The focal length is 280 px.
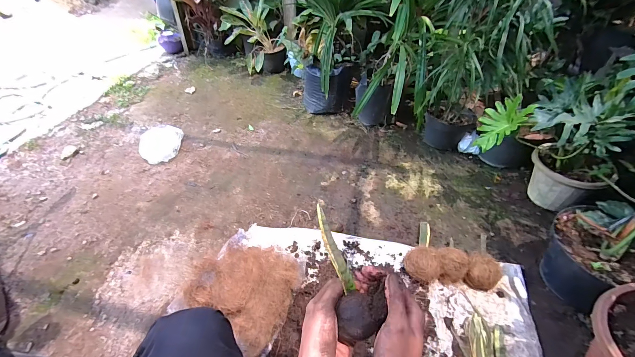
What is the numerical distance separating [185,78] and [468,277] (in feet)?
6.422

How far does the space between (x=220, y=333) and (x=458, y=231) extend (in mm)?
901

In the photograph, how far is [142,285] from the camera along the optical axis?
917 mm

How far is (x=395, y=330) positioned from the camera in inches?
11.89

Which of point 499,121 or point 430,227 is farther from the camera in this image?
point 430,227

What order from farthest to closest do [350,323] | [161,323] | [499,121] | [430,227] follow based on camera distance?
[430,227] → [499,121] → [161,323] → [350,323]

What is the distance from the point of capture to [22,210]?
1.108 m

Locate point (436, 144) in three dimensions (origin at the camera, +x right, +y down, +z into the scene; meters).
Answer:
(0.572, -0.164, 1.370)

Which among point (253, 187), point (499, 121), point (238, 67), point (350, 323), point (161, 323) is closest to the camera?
point (350, 323)

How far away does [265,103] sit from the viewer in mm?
1686

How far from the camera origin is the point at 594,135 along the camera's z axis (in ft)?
2.632

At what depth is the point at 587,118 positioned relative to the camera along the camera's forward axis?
798mm

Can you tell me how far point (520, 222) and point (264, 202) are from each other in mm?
973

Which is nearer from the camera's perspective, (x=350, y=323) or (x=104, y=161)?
(x=350, y=323)

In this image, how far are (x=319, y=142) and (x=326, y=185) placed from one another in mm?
310

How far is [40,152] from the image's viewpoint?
1.332 metres

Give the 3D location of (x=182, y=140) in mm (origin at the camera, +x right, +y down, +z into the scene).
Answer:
(-677, -189, 1427)

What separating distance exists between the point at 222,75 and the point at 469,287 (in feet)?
6.079

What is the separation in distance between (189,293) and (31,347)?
1.429 feet

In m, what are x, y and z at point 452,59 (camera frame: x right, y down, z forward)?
(0.505, -0.444, 1.059)

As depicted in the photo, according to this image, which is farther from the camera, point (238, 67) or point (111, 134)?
point (238, 67)

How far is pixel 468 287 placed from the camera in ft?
2.849

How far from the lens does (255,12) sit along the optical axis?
5.754 ft
